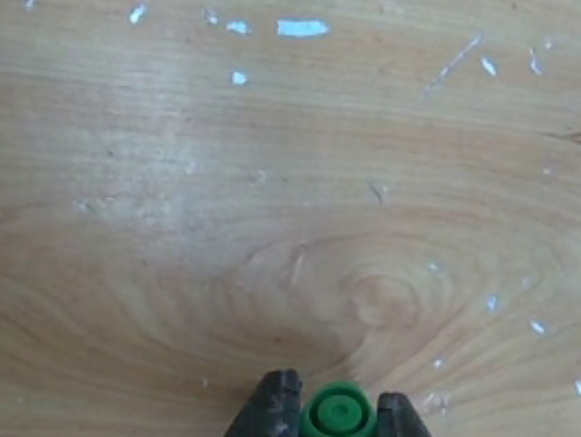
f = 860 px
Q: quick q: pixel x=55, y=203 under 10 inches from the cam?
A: yes
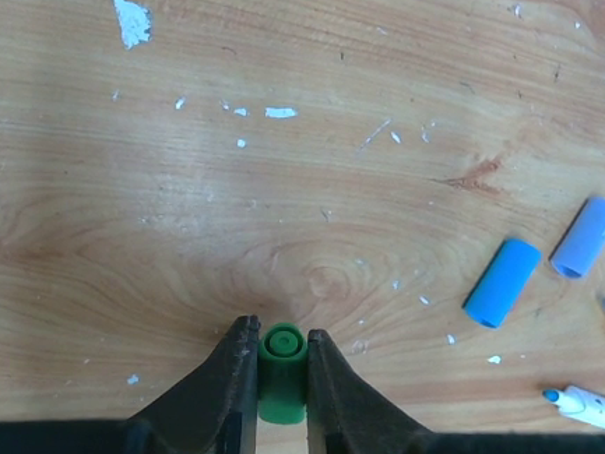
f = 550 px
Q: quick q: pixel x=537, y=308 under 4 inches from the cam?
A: no
